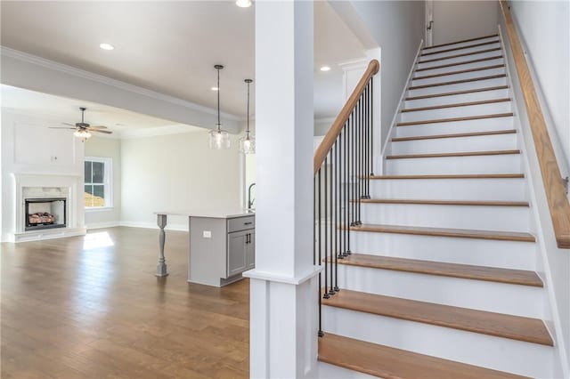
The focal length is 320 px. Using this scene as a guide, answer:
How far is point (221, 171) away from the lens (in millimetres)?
8383

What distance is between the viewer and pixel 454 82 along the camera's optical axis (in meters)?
3.65

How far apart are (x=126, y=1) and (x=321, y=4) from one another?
5.81ft

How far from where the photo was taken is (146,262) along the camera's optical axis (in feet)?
16.9

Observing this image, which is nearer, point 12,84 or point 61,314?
point 61,314

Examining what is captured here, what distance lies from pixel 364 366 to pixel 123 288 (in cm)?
329

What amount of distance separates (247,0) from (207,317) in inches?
116

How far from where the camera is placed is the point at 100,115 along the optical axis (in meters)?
7.52

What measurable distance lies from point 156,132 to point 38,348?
7799 mm

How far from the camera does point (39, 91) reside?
4.28 metres

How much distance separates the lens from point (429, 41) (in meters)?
5.73

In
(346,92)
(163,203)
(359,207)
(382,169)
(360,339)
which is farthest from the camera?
(163,203)

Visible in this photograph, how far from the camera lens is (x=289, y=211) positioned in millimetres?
1387

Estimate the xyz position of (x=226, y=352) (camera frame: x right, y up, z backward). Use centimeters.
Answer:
(-43, -120, -238)

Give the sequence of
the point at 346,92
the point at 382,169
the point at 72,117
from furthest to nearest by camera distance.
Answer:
the point at 72,117, the point at 346,92, the point at 382,169

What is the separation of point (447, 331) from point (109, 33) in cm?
412

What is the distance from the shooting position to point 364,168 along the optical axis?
108 inches

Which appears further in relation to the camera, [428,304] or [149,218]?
[149,218]

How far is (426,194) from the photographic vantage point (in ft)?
8.29

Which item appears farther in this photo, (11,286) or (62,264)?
(62,264)

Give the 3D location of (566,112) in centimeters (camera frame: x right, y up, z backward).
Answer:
(120, 33, -138)

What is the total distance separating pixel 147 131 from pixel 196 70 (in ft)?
18.2

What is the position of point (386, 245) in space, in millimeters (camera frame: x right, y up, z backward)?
(674, -368, -2145)
